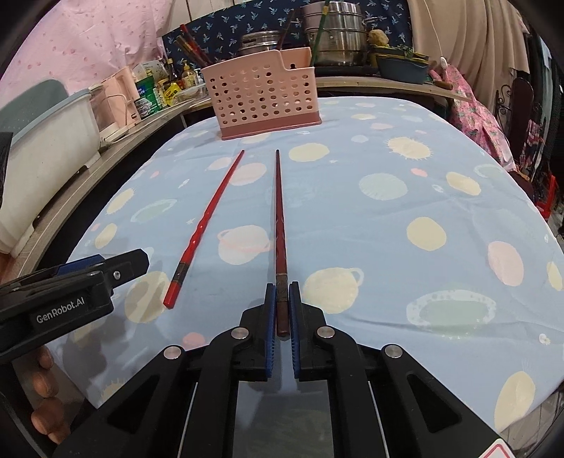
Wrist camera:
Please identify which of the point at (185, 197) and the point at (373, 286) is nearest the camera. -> the point at (373, 286)
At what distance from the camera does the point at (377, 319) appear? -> approx. 4.4 inches
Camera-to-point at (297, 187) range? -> approx. 8.4 inches
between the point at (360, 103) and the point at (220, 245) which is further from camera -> the point at (360, 103)
